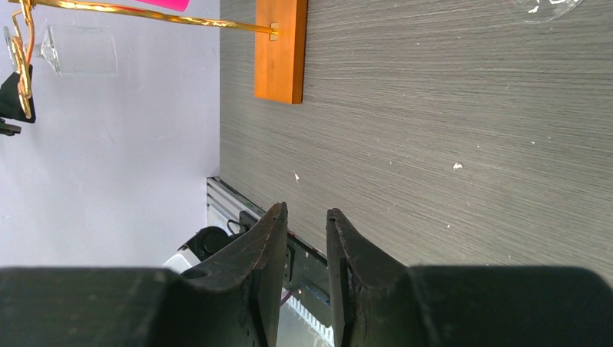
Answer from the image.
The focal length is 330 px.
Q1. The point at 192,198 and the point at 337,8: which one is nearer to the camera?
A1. the point at 337,8

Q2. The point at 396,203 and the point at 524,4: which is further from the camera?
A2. the point at 396,203

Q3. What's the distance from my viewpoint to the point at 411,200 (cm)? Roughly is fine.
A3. 37 centimetres

